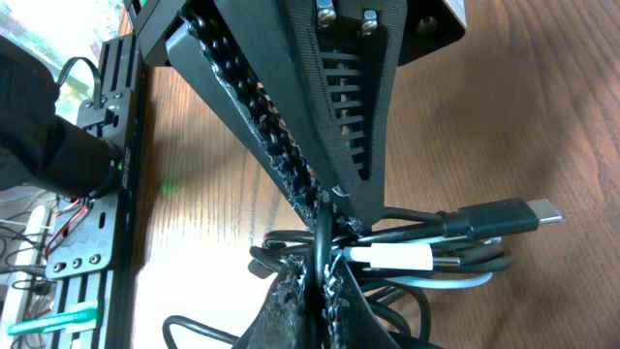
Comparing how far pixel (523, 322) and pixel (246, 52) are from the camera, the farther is pixel (523, 322).
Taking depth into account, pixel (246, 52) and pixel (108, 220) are 11.0 in apart.
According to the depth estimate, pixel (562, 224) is 8.7 in from the camera.
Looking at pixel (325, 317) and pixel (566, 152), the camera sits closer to pixel (325, 317).
